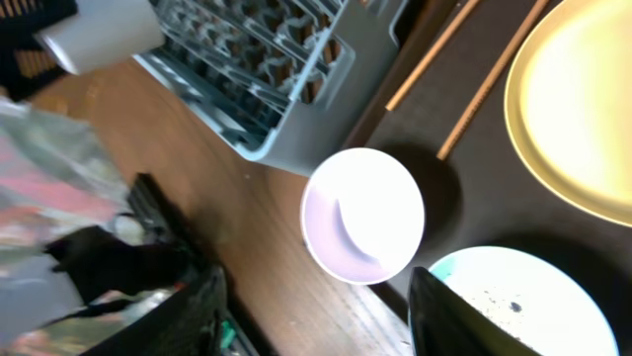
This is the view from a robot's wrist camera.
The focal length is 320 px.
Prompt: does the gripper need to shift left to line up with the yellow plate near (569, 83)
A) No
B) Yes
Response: A)

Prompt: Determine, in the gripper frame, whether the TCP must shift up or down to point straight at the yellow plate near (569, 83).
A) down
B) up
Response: B)

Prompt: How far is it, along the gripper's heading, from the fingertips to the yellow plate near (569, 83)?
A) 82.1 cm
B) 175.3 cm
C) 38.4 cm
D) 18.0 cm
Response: D)

